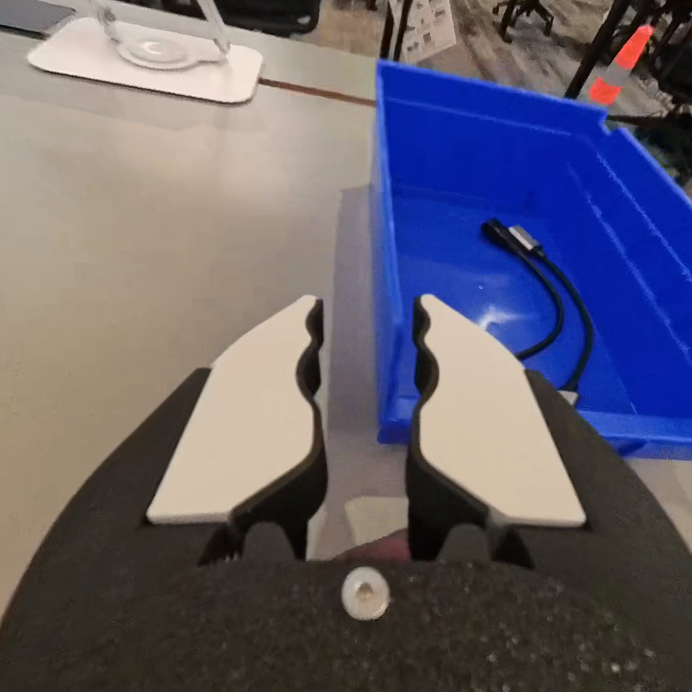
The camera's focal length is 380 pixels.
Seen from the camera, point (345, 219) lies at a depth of 339 mm.
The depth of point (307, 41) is 2544 mm.
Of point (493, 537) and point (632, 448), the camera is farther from point (632, 448).
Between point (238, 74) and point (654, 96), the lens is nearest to point (238, 74).
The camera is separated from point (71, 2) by 519 mm.
